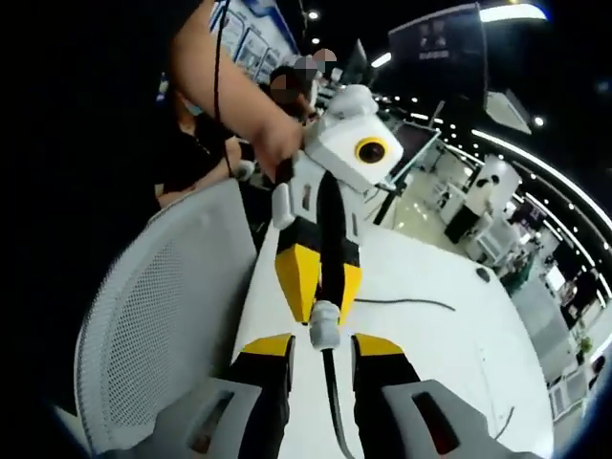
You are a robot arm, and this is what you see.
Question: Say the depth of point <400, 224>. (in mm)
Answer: 2817

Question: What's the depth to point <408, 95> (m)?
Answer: 4.052

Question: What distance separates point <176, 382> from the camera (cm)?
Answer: 15.2

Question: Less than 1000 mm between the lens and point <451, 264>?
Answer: Yes.

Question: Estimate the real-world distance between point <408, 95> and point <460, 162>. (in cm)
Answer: 232.5

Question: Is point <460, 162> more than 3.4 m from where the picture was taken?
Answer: Yes.

